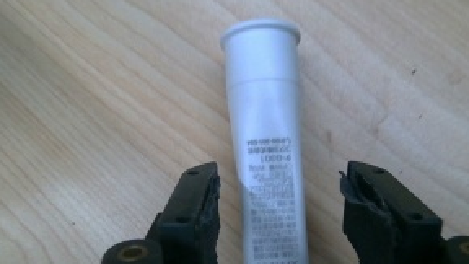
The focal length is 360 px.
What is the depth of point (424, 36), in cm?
13.3
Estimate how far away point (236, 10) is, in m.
0.134
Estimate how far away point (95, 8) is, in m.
0.134
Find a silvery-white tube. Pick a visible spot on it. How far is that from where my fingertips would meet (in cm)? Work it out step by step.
Where the fingertips would meet: at (279, 185), depth ≈ 11.2 cm
Silvery-white tube: at (261, 41), depth ≈ 10.6 cm
Ahead = object depth − fingertip depth = 10.6 − 11.2 = -0.6 cm
Right of the fingertips ≈ -0.6 cm
Down from the fingertips ≈ -4.3 cm
Straight-line distance = √(ahead² + right² + down²) = √((-0.6)² + (-0.6)² + (-4.3)²) = 4.4 cm
